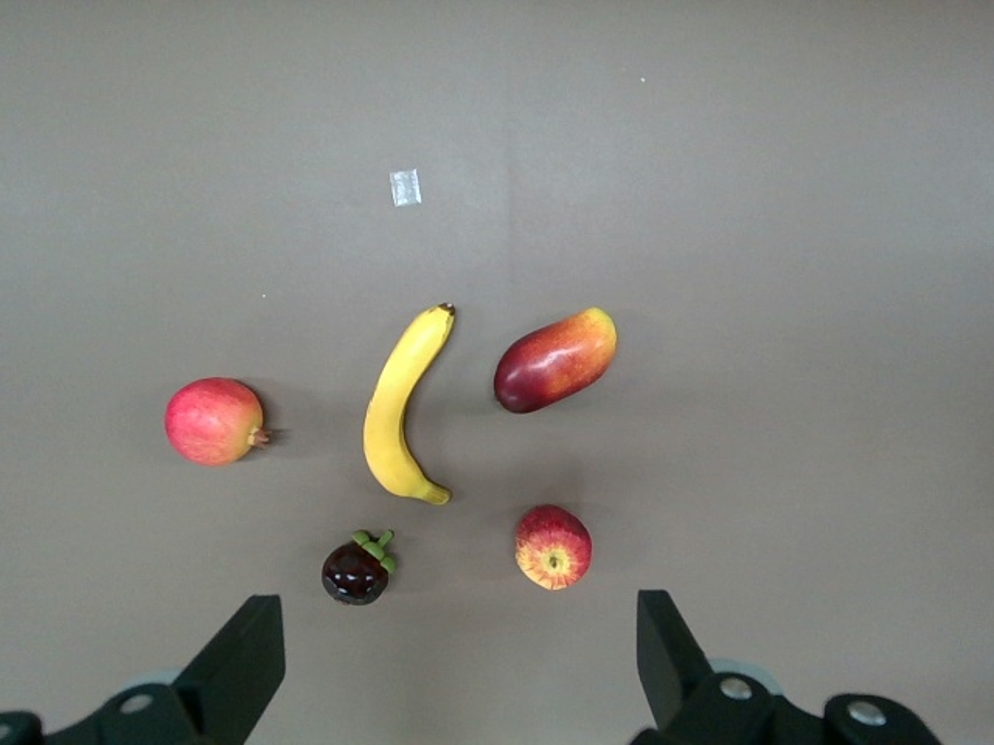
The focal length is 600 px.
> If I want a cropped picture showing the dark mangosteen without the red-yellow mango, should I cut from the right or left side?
right
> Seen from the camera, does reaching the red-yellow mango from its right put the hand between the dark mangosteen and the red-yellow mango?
no
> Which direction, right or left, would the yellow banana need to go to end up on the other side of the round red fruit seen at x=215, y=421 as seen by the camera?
left
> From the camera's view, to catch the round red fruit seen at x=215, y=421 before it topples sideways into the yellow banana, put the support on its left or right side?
right
